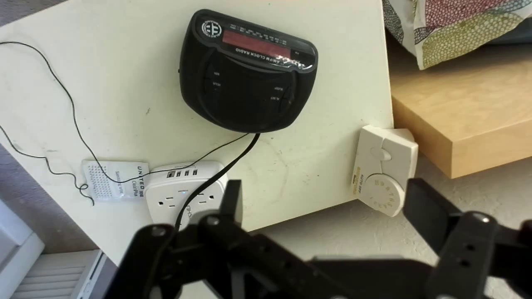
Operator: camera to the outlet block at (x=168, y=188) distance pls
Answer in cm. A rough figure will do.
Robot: 36 centimetres
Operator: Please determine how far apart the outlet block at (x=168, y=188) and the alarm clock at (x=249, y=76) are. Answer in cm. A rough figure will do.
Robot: 17 centimetres
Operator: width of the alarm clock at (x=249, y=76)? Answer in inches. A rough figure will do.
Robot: 5 inches
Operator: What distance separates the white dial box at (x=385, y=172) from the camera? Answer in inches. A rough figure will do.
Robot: 15 inches
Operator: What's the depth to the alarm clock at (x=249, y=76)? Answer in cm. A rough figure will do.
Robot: 29 centimetres
